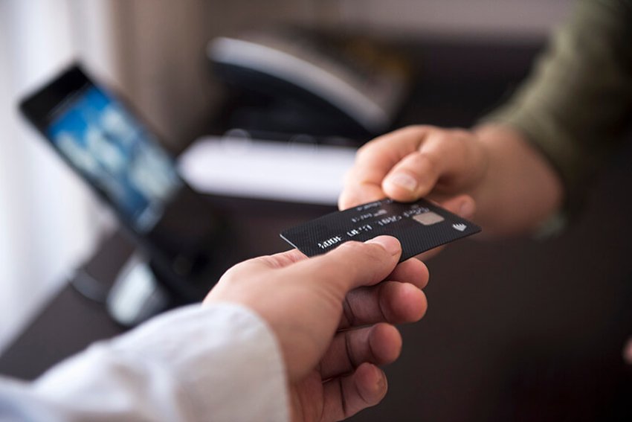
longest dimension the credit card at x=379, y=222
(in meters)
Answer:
0.086 m
